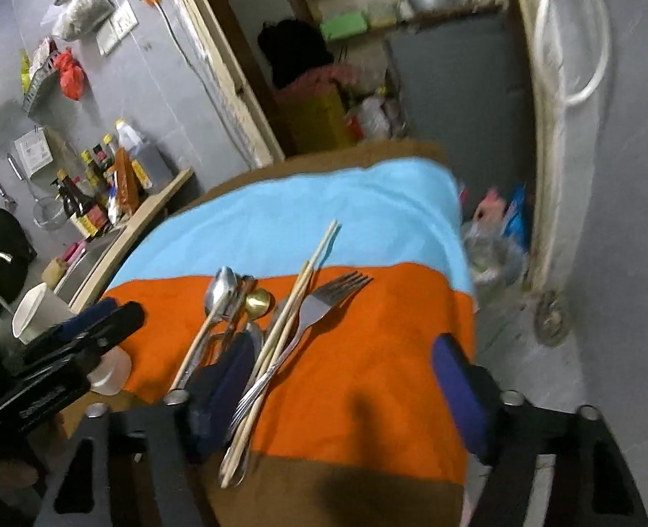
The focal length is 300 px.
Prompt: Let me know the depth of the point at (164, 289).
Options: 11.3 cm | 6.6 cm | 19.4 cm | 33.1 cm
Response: 33.1 cm

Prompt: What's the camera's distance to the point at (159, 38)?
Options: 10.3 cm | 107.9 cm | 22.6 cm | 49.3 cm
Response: 49.3 cm

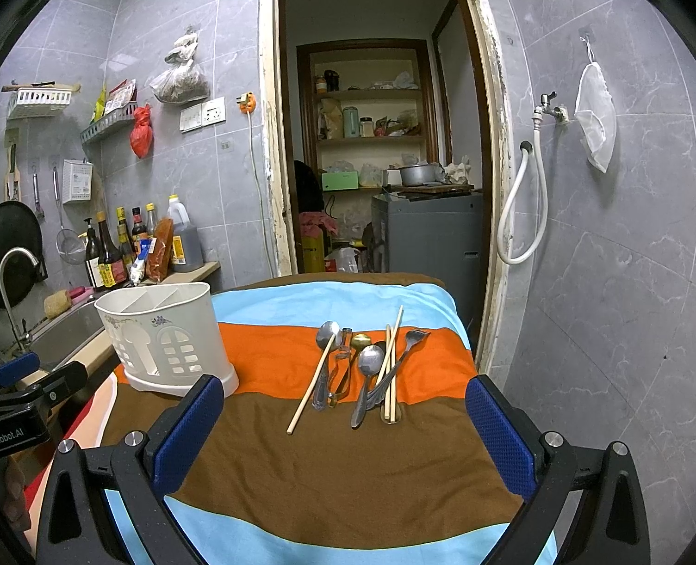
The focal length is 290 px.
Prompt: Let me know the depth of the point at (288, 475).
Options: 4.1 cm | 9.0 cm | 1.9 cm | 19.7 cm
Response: 19.7 cm

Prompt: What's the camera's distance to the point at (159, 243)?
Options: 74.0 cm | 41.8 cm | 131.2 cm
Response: 74.0 cm

